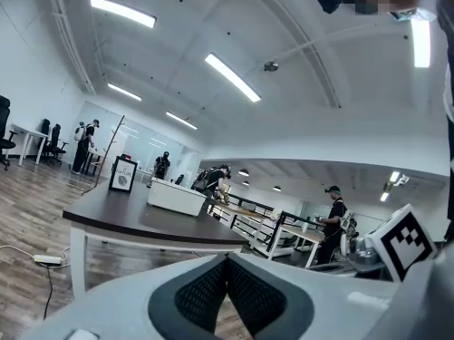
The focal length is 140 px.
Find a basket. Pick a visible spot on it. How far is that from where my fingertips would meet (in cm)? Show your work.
Where the fingertips would meet: at (237, 249), depth ~ 11.0 cm
Basket: at (178, 197), depth ~ 78.6 cm
Ahead = object depth - fingertip depth = 78.6 - 11.0 = 67.6 cm
Right of the fingertips ~ -30.6 cm
Down from the fingertips ~ 1.1 cm
Straight-line distance = sqrt(ahead**2 + right**2 + down**2) = sqrt(67.6**2 + (-30.6)**2 + 1.1**2) = 74.2 cm
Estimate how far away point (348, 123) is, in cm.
210.6
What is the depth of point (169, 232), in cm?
47.7
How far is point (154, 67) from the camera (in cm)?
303.9
